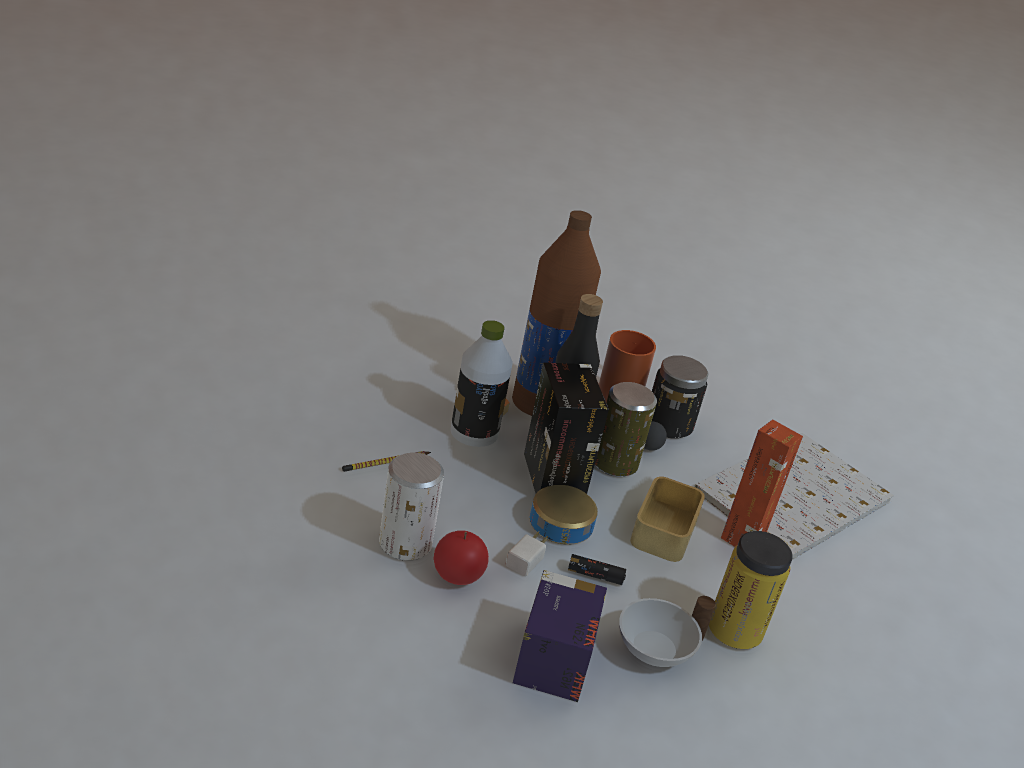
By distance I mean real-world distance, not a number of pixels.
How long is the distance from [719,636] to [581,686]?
0.210m

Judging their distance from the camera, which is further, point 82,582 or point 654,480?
point 654,480

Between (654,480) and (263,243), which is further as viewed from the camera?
(263,243)

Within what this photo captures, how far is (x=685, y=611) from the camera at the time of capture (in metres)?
1.370

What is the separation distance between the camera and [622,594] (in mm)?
1426

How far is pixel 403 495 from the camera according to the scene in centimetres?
135.3

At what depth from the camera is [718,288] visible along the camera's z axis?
2142 millimetres

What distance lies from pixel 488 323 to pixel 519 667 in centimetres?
49.1

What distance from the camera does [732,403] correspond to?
1.826 meters

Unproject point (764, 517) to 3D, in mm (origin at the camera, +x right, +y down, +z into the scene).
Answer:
(325, 172, 1493)

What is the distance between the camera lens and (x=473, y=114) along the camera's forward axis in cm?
266.0

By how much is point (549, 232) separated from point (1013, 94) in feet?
6.635

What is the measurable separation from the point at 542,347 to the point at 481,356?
0.123m

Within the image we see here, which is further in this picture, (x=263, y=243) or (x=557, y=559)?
(x=263, y=243)

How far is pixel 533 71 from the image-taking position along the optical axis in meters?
2.972

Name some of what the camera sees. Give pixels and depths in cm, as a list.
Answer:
- pencil [373,463]: 154.8 cm
- mug [627,360]: 168.7 cm

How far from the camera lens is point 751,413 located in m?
1.811

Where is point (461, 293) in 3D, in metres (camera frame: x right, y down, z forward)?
(-0.086, -0.154, 1.973)
